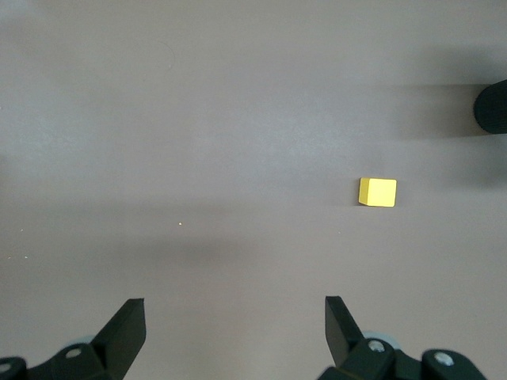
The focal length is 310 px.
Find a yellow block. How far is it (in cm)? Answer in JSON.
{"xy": [377, 191], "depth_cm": 55.1}
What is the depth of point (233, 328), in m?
0.62
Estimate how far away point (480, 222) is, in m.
0.60
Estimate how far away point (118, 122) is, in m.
0.58
